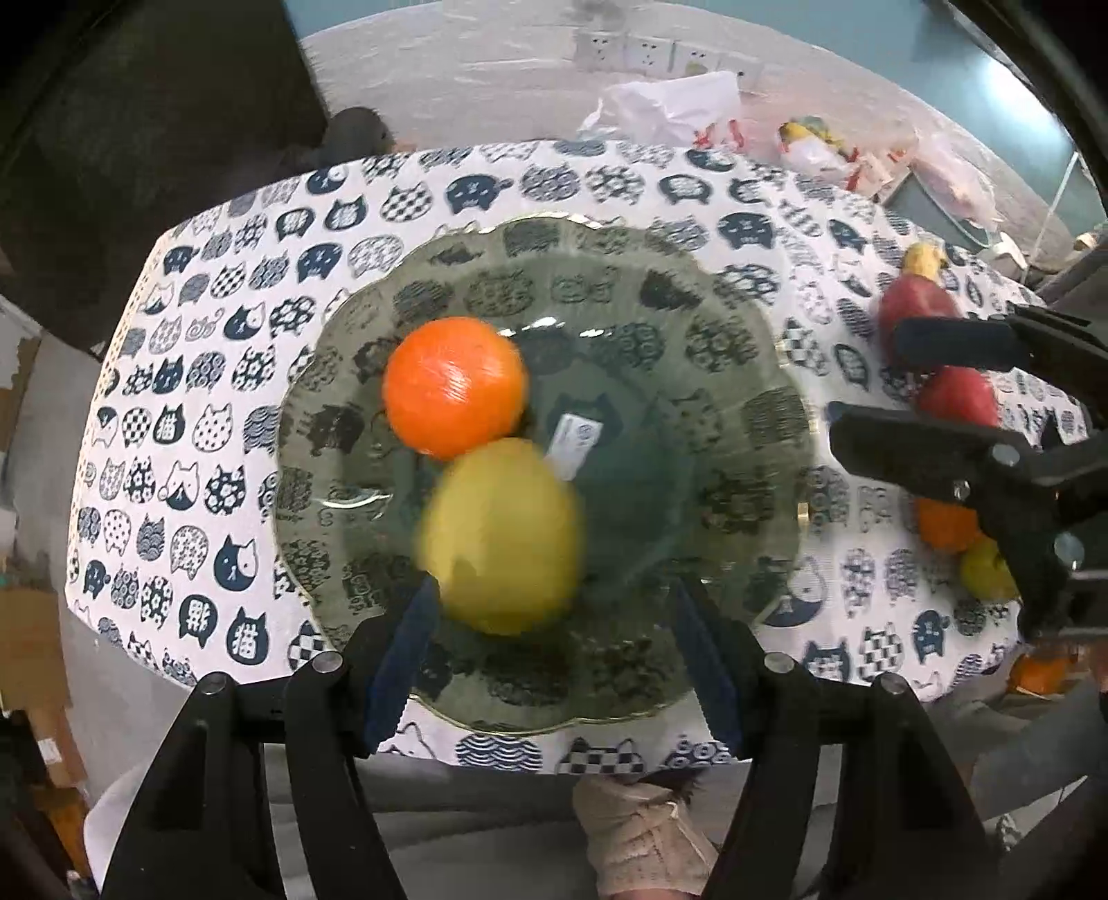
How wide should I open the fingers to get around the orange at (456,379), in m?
Roughly 0.066 metres.
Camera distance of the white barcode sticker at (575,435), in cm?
Roughly 22.2 centimetres.
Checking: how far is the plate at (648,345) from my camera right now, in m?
Roughly 0.232 metres.
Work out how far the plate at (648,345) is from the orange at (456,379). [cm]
Roughly 11.7 centimetres.
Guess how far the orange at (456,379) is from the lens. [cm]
Roughly 17.3 centimetres.
